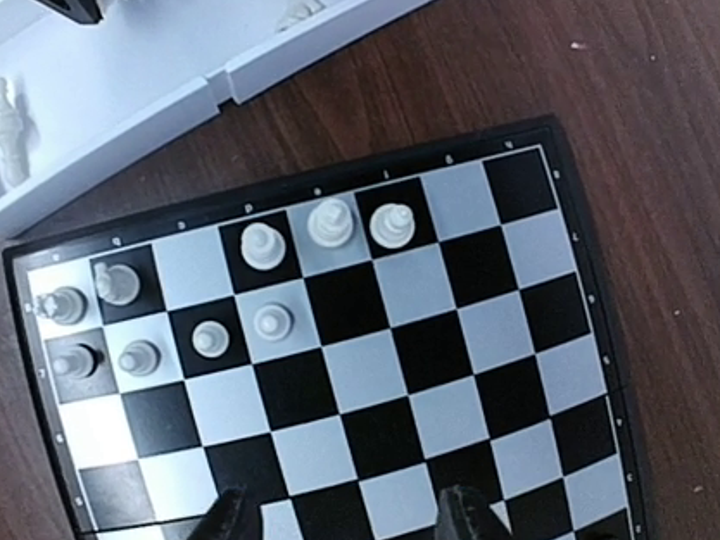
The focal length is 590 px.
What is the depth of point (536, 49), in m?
0.303
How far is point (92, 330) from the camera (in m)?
0.247
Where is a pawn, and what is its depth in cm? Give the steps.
Pixel: (259, 244)
Edge pixels: (263, 223), (263, 270)
Span in the image = 270 - 223 = 47 px
Physical span ≈ 2.0 cm
Distance from the camera = focal length × physical span / span in the image = 590 × 2.0 / 47 = 25.1 cm
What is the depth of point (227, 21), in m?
0.289
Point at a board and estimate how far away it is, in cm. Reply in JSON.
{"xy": [453, 357], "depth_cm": 25.5}
